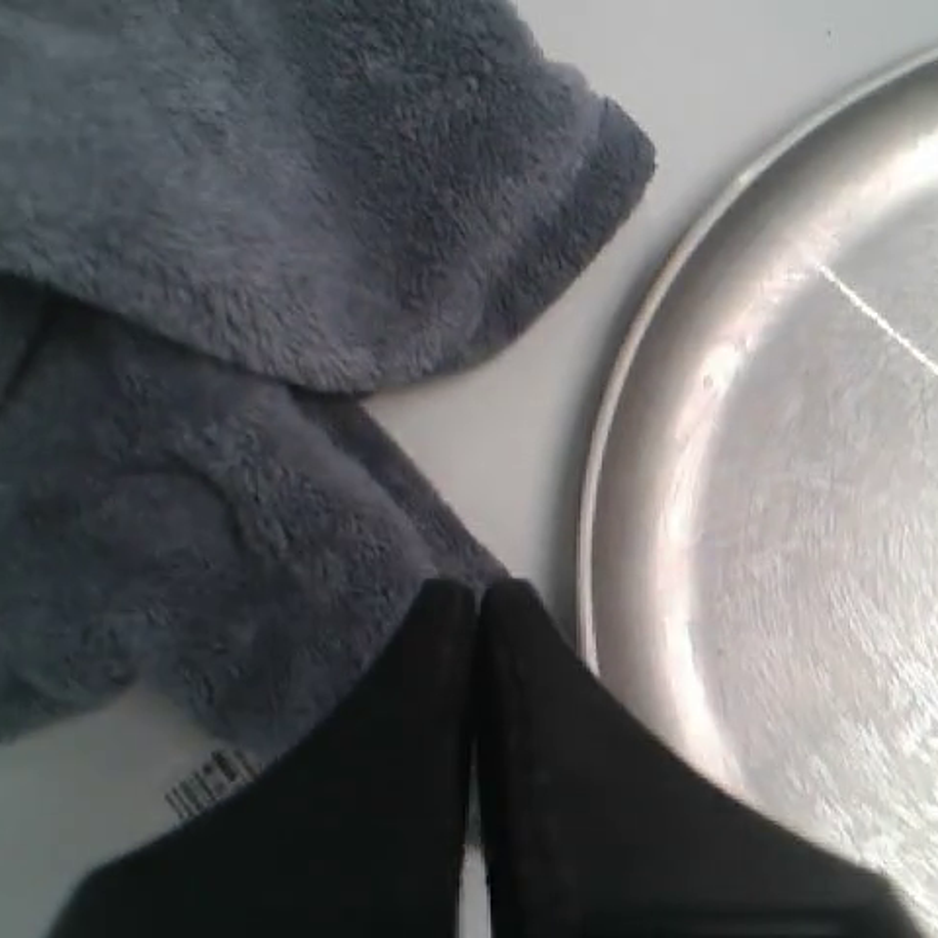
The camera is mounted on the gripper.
**In image terms, is the towel located at [131, 294] left of the end effector? (yes/no)**
Yes

**Which way must you shift to be aligned with the plate located at [856, 487]: left or right? Tell me briefly.**
Easy: right.

**How far must I push the gripper forward so the fingertips line up with the towel located at [131, 294]? Tell me briefly.**
Something like 7.3 cm.

**How far away from the viewer does the plate located at [856, 487] sit? Tell me briefly.**
22.1 cm or so.

